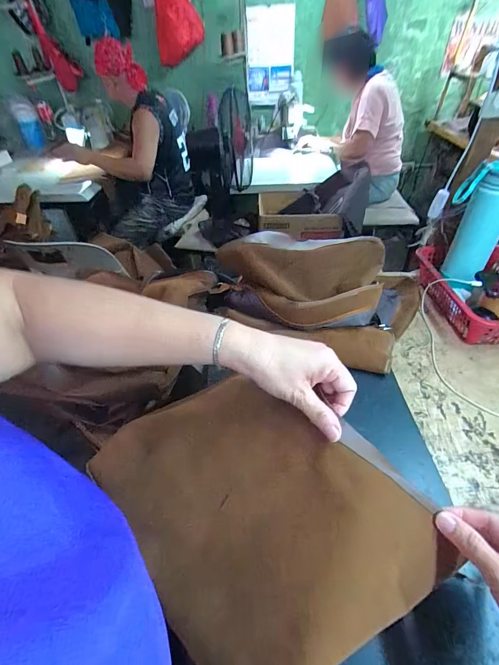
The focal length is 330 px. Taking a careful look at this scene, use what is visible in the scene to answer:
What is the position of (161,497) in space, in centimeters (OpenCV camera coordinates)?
(-8.9, 16.9, 32.6)

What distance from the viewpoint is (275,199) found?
5.478ft

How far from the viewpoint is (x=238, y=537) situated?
0.28m

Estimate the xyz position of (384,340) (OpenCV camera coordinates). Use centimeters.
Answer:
(22.5, 1.6, 54.0)

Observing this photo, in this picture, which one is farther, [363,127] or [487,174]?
[363,127]

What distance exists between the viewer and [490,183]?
582mm

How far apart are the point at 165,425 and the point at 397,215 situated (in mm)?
1874

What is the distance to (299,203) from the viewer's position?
1.63 metres

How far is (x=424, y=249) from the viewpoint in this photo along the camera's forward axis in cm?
74.2

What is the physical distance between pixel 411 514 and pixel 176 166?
2137mm

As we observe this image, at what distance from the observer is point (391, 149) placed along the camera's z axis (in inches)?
76.12

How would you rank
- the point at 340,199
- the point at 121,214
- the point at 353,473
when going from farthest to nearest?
the point at 121,214, the point at 340,199, the point at 353,473

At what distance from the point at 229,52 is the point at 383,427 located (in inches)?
109.02

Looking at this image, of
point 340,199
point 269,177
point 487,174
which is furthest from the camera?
point 269,177

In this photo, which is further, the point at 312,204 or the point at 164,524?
the point at 312,204

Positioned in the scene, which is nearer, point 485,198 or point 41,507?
point 41,507

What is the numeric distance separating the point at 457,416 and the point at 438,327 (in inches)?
8.42

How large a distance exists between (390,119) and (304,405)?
2.07m

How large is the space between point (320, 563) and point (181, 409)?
0.774 ft

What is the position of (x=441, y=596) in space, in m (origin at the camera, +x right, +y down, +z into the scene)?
(0.185, 0.254, 0.296)

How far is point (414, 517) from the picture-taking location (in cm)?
27.3

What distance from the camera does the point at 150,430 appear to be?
39.3 cm

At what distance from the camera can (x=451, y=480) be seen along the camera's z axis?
41.4cm
